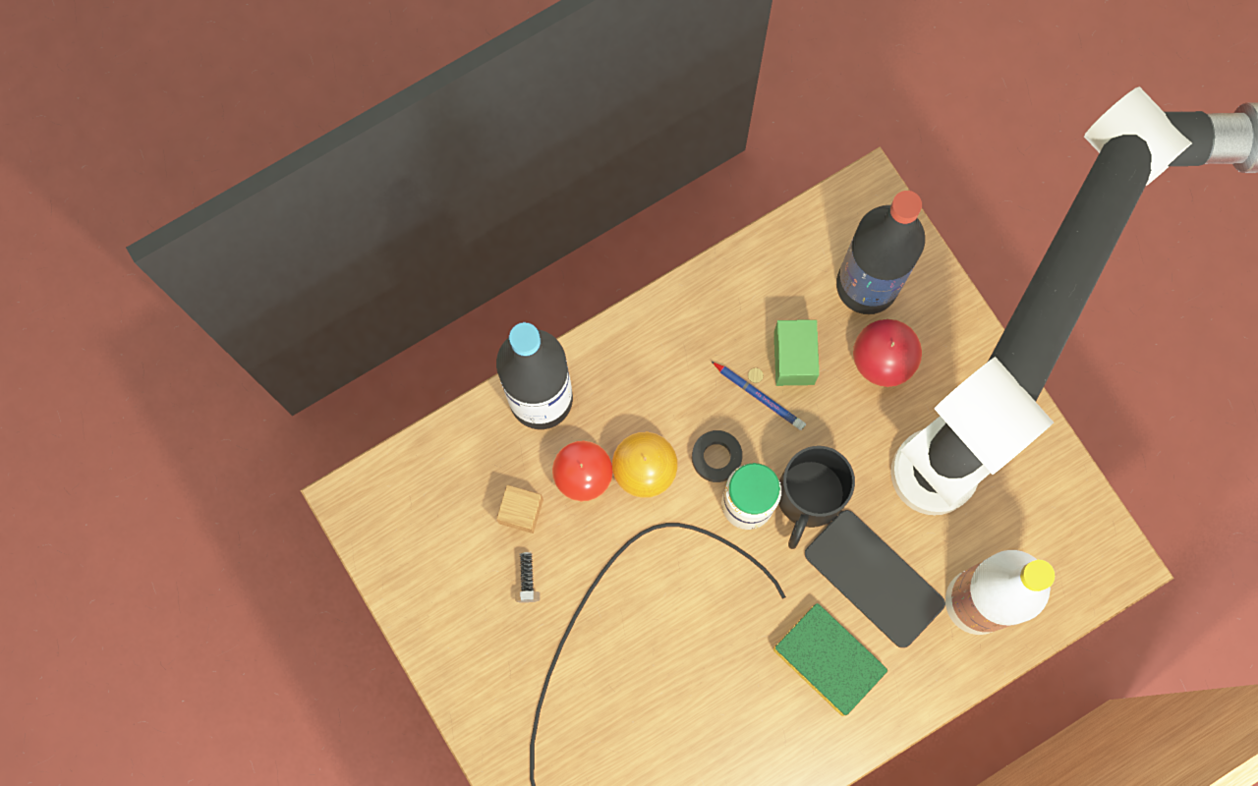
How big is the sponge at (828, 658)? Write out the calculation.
Actual span ≈ 10.9 cm
Opposite edges: (794, 626), (866, 694)
Span in the image = √((866 - 794)² + (694 - 626)²) = 99 px
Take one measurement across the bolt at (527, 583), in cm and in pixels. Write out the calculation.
Actual span ≈ 5.7 cm
Opposite edges: (527, 552), (527, 601)
Span in the image = 601 - 552 = 49 px
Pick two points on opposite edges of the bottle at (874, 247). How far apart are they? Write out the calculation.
Actual span ≈ 7.5 cm
Opposite edges: (853, 236), (914, 267)
Span in the image = √((914 - 853)² + (267 - 236)²) = 68 px
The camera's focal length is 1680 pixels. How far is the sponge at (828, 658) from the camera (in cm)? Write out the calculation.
Distance = focal length × actual span / span in the image = 1680 × 10.9 / 99 = 185.0 cm
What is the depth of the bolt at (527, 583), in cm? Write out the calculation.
Distance = focal length × actual span / span in the image = 1680 × 5.7 / 49 = 195.4 cm
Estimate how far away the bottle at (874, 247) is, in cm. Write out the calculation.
Distance = focal length × actual span / span in the image = 1680 × 7.5 / 68 = 185.3 cm
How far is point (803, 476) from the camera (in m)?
1.963
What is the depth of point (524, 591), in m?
1.915
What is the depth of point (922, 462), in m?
1.834
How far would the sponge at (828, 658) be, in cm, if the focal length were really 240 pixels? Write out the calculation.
Distance = focal length × actual span / span in the image = 240 × 10.9 / 99 = 26.4 cm
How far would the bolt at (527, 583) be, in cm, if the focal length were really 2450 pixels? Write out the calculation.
Distance = focal length × actual span / span in the image = 2450 × 5.7 / 49 = 285.0 cm
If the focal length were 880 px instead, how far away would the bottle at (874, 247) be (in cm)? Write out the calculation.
Distance = focal length × actual span / span in the image = 880 × 7.5 / 68 = 97.1 cm
